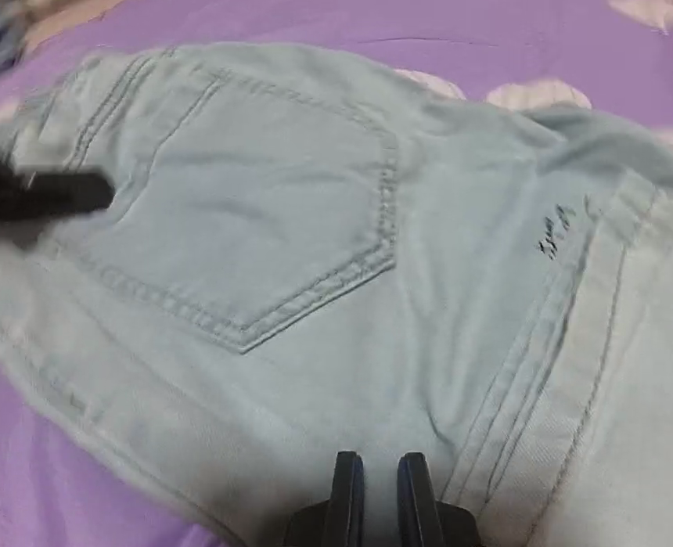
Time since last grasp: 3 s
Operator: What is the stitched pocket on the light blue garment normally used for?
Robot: It is normally used for carrying small personal items.
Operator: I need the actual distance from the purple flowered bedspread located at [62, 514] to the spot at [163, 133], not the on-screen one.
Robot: Approximately 14.5 cm.
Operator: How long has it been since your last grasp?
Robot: 3 s
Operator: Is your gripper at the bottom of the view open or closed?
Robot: It is partly open, with a gap between its two jaws.
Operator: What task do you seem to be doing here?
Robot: I seem to be handling a light blue garment laid on a purple cloth, possibly to fold or straighten it.
